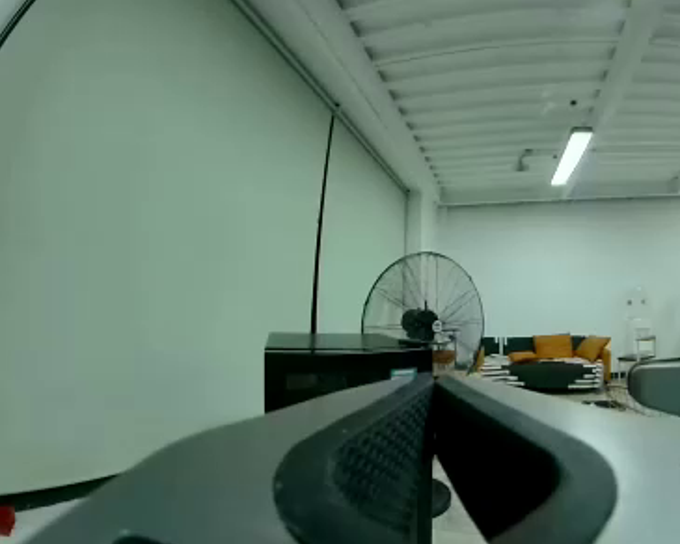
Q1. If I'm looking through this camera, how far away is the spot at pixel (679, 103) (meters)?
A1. 1.02

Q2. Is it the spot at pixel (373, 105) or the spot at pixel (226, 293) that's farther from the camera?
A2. spot at pixel (373, 105)

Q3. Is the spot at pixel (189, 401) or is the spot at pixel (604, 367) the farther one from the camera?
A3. spot at pixel (604, 367)

